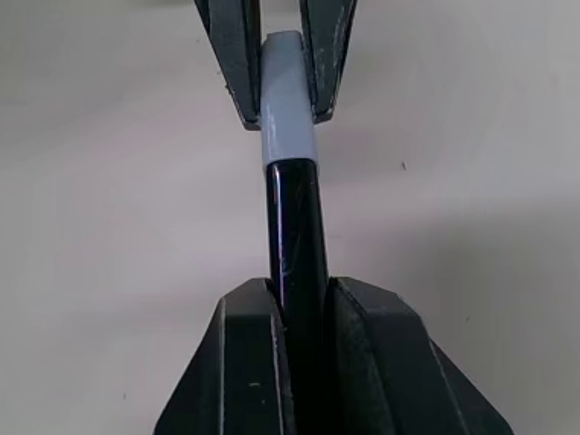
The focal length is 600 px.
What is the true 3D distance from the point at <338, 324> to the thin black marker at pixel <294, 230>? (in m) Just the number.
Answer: 0.020
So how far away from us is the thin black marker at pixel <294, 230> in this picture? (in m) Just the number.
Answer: 0.096
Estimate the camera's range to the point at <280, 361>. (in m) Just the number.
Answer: 0.069
